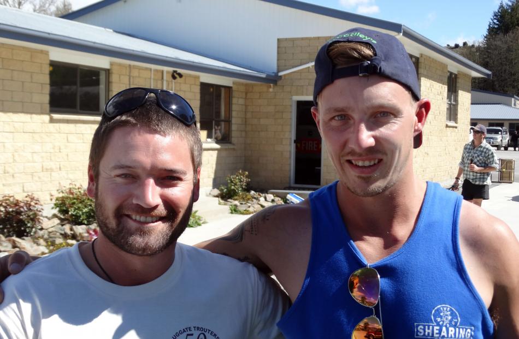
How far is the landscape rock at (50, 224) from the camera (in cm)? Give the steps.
Edge pixels: (40, 225), (59, 219)
Physical size ~ 28.9 cm
Size in the image = sqrt((59 - 40)**2 + (225 - 219)**2) = 20 px
Focal length ~ 510 px
Depth = focal length * physical size / size in the image = 510 * 28.9 / 20 = 737.0 cm
